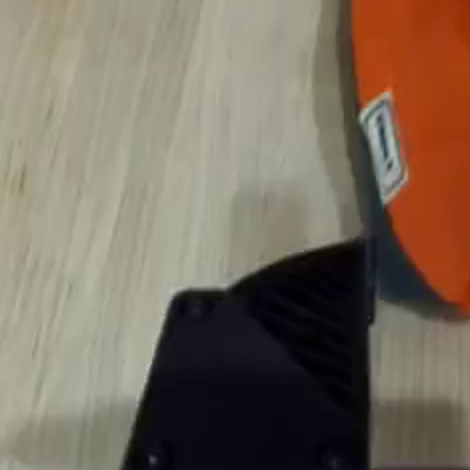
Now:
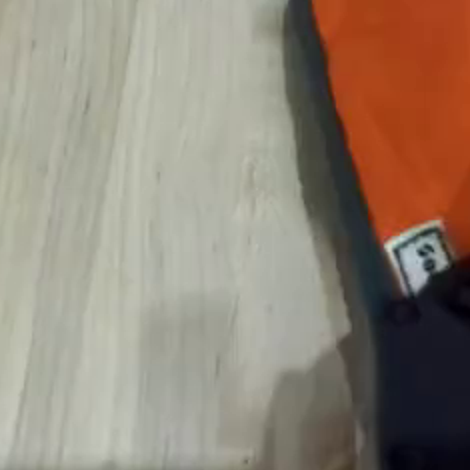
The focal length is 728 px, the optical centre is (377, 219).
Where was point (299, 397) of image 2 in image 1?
[327, 234]
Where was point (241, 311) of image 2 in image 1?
[287, 164]
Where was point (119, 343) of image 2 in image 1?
[191, 179]
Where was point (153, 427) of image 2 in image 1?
[212, 244]
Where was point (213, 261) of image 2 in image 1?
[268, 123]
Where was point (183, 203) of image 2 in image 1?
[248, 76]
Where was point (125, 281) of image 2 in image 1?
[198, 133]
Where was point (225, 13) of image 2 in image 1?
out of view
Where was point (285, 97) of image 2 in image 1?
out of view
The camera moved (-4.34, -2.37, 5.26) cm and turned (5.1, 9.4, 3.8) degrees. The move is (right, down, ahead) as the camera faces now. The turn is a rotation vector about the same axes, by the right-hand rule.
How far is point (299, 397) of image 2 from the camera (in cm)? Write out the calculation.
Match in image 1: (327, 234)
Lens distortion: small
With the camera's turn undone = (327, 234) rotated by (-5.1, -9.4, -3.8) degrees = (207, 308)
Parallax in x = 207 - 299 = -92 px
Pixels from centre = 207 - 377 = -170 px
Depth = (focal length · move right - pixels from centre · move ahead) / parallax = (728 · (-4.34) - (-170) · 5.26) / (-92) = (-3159.52 - (-894.2)) / (-92) = -2265.32 / (-92) = 24.6 cm
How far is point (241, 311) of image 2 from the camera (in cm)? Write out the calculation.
Match in image 1: (287, 164)
Lens distortion: small
With the camera's turn undone = (287, 164) rotated by (-5.1, -9.4, -3.8) degrees = (161, 239)
Parallax in x = 161 - 241 = -80 px
Pixels from centre = 161 - 377 = -216 px
Depth = (focal length · move right - pixels from centre · move ahead) / parallax = (728 · (-4.34) - (-216) · 5.26) / (-80) = (-3159.52 - (-1136.16)) / (-80) = -2023.36 / (-80) = 25.3 cm
